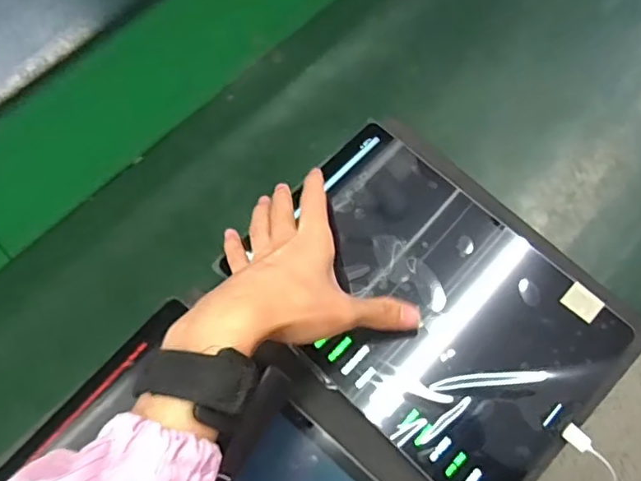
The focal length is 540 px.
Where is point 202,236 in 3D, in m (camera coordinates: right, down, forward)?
(-0.090, -0.003, 0.441)

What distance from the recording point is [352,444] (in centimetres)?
35.2

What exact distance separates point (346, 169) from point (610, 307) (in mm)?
218

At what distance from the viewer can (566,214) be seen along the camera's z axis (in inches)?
16.22

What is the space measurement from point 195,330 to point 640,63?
1.446 feet

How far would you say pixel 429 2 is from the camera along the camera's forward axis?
1.663 feet

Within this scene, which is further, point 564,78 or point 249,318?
point 564,78

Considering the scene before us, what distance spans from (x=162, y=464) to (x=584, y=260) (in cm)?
33.0

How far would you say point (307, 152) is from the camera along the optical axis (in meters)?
0.463

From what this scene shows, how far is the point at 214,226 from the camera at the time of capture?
1.460ft

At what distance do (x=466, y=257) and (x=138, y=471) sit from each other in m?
0.247

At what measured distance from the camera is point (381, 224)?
39.7 centimetres

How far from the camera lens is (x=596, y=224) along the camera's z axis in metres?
0.408

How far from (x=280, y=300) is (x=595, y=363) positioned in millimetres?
214

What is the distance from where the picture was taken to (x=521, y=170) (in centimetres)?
43.2

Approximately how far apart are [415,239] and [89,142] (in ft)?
1.016

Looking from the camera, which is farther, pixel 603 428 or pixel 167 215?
pixel 603 428

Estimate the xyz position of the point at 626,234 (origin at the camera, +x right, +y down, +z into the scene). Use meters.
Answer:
(0.246, -0.005, 0.402)

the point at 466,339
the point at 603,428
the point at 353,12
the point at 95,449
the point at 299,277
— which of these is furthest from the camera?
the point at 603,428

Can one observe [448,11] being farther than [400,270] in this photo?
Yes

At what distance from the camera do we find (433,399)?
0.350m

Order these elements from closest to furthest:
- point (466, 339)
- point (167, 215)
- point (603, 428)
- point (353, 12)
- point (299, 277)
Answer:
point (299, 277) < point (466, 339) < point (167, 215) < point (353, 12) < point (603, 428)

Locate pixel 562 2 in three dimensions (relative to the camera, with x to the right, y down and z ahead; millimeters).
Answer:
(229, -225, 484)
